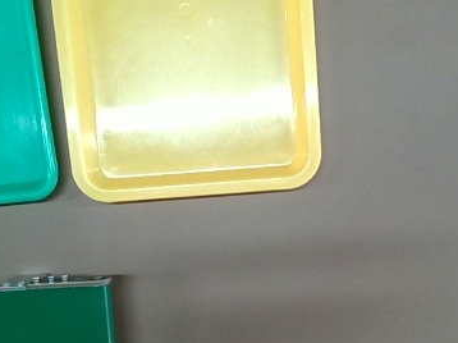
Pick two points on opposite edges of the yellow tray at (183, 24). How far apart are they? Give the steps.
Actual size: about 26.4 cm
Edges: (60, 66), (314, 52)
Size in pixels = sqrt((314 - 60)^2 + (66 - 52)^2) = 254 px
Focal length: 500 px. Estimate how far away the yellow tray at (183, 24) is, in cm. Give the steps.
Depth = focal length * actual size / size in pixels = 500 * 26.4 / 254 = 52.0 cm
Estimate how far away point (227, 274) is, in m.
0.566
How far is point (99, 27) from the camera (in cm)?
52.6
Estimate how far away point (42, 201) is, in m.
0.550
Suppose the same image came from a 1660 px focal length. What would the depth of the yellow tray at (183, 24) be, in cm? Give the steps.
Depth = focal length * actual size / size in pixels = 1660 * 26.4 / 254 = 172.5 cm
